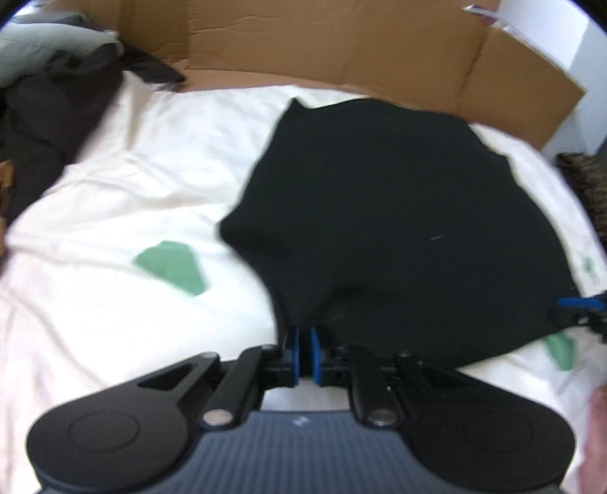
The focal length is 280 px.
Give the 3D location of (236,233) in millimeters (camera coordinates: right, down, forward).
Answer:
(-44, -21, 186)

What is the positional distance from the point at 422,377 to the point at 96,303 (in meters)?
0.189

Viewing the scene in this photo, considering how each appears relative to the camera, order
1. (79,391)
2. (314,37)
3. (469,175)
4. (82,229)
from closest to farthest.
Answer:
(79,391) < (82,229) < (469,175) < (314,37)

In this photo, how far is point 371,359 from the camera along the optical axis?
89mm

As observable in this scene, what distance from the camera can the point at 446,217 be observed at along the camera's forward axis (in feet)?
0.679

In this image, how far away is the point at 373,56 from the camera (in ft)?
1.135

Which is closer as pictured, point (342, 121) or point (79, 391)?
point (79, 391)

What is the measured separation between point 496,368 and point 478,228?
117 millimetres

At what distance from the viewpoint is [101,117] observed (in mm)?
210

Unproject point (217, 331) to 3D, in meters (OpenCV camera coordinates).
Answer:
(-0.051, 0.040, 0.158)

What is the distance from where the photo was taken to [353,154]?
0.763ft

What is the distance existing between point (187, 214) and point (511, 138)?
0.531 m

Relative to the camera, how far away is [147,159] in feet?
0.725

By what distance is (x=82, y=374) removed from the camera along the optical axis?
0.406 ft

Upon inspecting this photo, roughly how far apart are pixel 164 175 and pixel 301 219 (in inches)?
4.97

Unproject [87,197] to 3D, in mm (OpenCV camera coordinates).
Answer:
(-186, -58, 185)

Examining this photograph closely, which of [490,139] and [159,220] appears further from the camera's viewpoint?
[490,139]

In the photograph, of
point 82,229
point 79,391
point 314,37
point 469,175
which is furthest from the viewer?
point 314,37

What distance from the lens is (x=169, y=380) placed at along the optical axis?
0.249ft

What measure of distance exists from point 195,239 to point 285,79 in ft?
1.177

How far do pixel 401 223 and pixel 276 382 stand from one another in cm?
15.3

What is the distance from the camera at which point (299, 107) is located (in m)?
0.272

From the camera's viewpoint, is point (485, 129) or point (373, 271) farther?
point (485, 129)
